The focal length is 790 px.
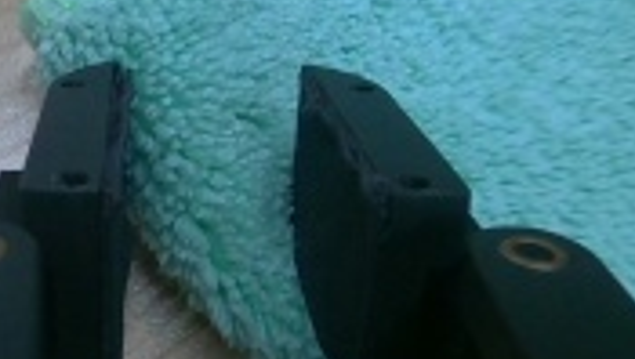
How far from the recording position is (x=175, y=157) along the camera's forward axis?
0.104 m

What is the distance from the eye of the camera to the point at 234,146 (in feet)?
0.352

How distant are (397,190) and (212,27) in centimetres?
4.8

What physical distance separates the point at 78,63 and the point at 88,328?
0.142ft

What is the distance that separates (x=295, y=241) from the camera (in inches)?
4.07

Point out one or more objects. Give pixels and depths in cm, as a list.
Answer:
- towel [553,74]: 12.9 cm

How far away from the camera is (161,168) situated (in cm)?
10.3

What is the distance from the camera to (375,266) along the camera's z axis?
0.259 feet

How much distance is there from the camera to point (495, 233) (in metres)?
0.080

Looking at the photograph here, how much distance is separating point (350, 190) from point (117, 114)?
0.029 meters

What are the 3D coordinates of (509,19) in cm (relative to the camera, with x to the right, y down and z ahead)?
(2.9, -2.5, 13.1)

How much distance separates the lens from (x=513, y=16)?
0.132 meters

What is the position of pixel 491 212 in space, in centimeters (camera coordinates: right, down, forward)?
(2.3, 0.4, 11.6)

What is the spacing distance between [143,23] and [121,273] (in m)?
0.040

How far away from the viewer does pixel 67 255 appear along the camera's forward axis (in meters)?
0.075

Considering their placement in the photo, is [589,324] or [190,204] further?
[190,204]

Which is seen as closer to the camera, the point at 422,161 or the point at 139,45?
the point at 422,161
